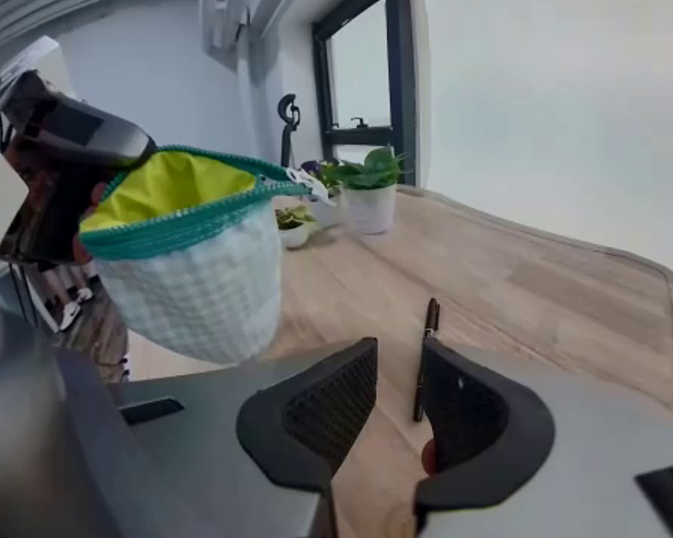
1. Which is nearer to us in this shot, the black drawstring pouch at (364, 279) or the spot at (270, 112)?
no black drawstring pouch in view
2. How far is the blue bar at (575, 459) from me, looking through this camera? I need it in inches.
not in this picture
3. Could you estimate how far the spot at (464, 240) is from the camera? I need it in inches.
14.5
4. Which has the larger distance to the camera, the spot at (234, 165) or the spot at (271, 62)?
spot at (271, 62)
